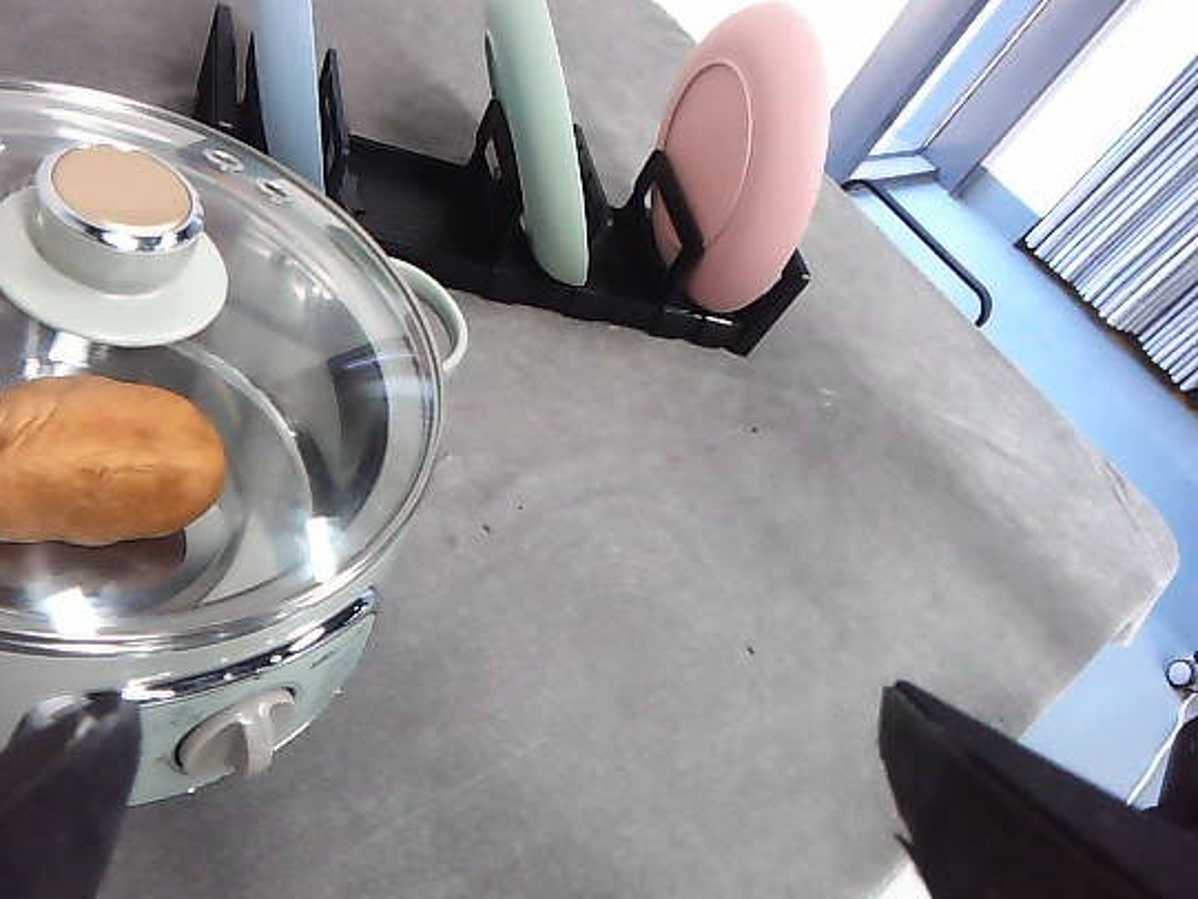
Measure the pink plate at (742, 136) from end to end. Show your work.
Actual size ≈ 18.9 cm
Edge pixels: (742, 9), (742, 306)
Size in pixels = 306 − 9 = 297 px
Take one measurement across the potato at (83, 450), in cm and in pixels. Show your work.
Actual size ≈ 6.0 cm
Edge pixels: (83, 377), (83, 543)
Size in pixels = 543 − 377 = 166 px
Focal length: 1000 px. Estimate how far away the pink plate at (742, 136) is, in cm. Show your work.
Depth = focal length × actual size ÷ size in pixels = 1000 × 18.9 ÷ 297 = 63.6 cm
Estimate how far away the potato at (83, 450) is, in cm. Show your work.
Depth = focal length × actual size ÷ size in pixels = 1000 × 6.0 ÷ 166 = 36.1 cm
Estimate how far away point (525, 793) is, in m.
0.455
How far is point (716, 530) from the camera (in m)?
0.622
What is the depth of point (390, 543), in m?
0.335
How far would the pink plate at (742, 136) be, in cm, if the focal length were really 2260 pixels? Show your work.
Depth = focal length × actual size ÷ size in pixels = 2260 × 18.9 ÷ 297 = 143.8 cm
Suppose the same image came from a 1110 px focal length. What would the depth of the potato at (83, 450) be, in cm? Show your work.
Depth = focal length × actual size ÷ size in pixels = 1110 × 6.0 ÷ 166 = 40.1 cm
